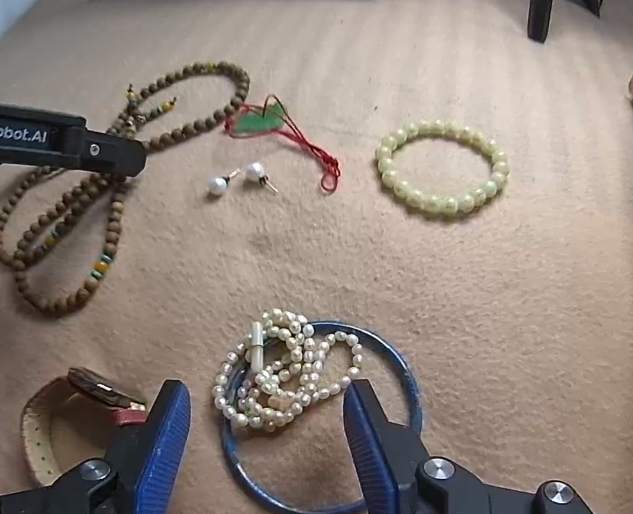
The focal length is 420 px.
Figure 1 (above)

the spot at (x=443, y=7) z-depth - 26.6 centimeters.
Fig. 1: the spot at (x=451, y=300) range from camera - 15.4 centimeters.
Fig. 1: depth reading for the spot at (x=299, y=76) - 23.0 centimeters.
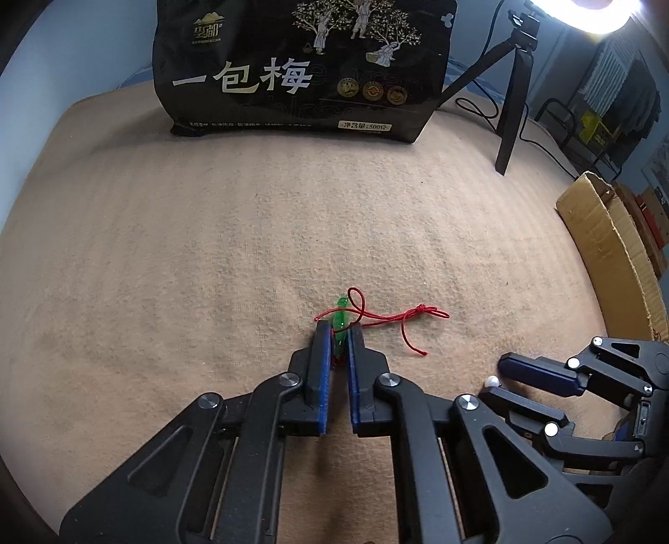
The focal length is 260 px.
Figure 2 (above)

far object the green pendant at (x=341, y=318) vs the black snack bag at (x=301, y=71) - The black snack bag.
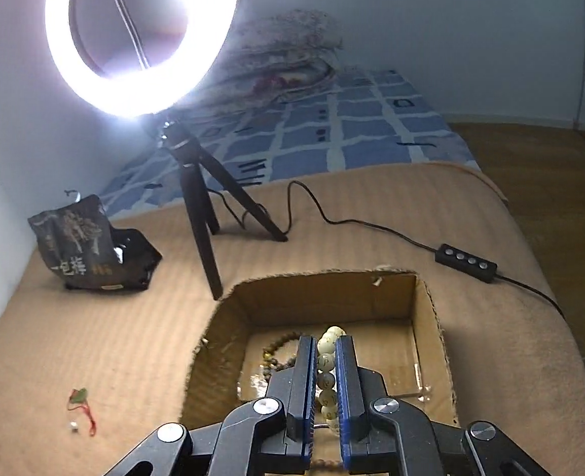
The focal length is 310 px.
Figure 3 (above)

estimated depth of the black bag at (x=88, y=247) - 38.2 centimeters.
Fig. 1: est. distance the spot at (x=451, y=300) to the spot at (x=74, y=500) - 13.9 centimeters.
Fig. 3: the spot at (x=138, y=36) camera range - 22.9 centimeters.
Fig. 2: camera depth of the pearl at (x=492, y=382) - 11.2 centimeters.
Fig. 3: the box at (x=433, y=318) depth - 19.4 centimeters.
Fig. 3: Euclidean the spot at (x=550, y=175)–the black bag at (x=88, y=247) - 145.8 centimeters.
